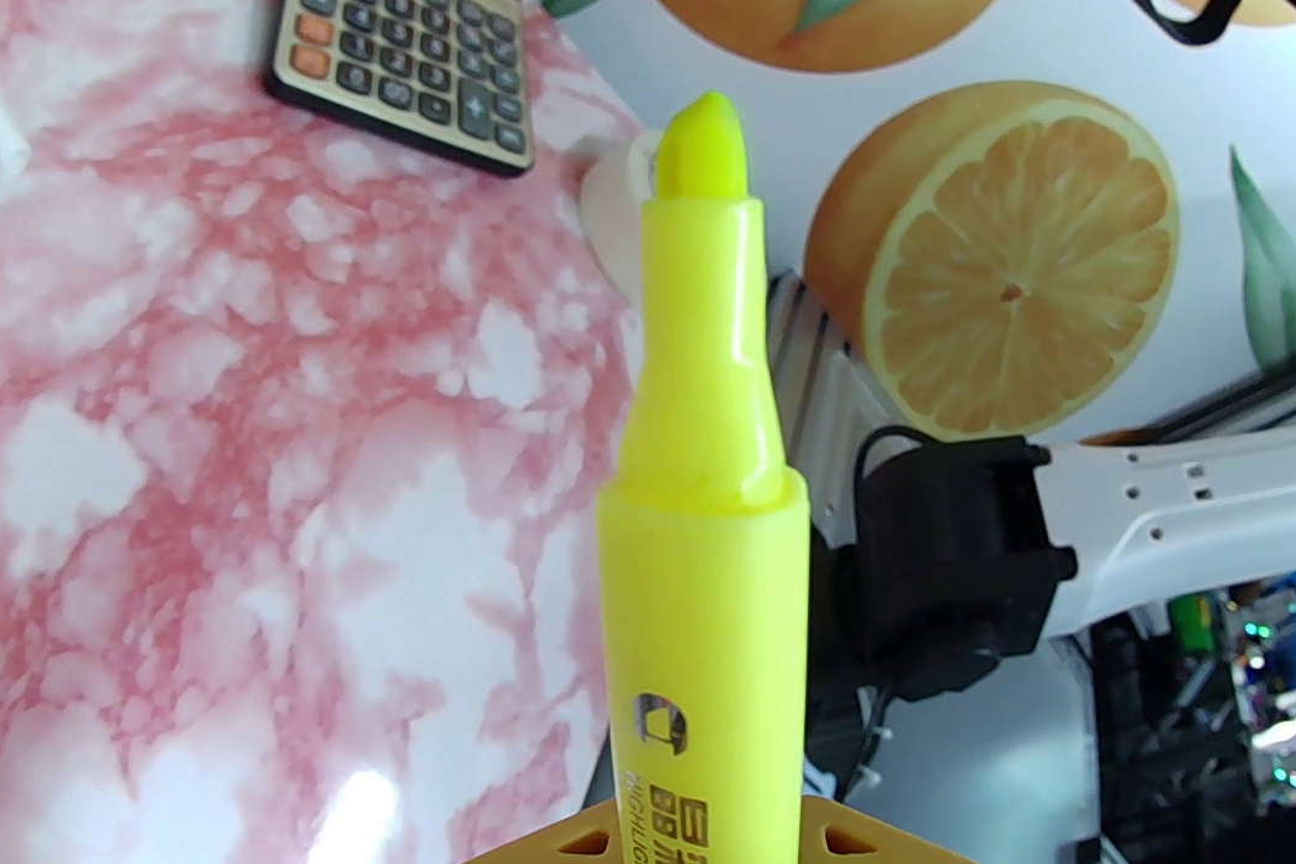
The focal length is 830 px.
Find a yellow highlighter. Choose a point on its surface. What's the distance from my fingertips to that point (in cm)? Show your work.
Where the fingertips would meet: at (669, 803), depth ≈ 9.2 cm
Yellow highlighter: at (701, 518), depth ≈ 5.2 cm
Ahead = object depth − fingertip depth = 5.2 − 9.2 = -4.0 cm
Right of the fingertips ≈ 0.4 cm
Down from the fingertips ≈ -4.0 cm
Total distance = √(ahead² + right² + down²) = √((-4.0)² + 0.4² + (-4.0)²) = 5.7 cm
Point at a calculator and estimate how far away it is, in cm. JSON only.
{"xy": [397, 27], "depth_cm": 31.9}
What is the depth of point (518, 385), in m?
0.33
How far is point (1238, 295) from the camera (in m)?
0.52
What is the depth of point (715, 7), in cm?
49.4
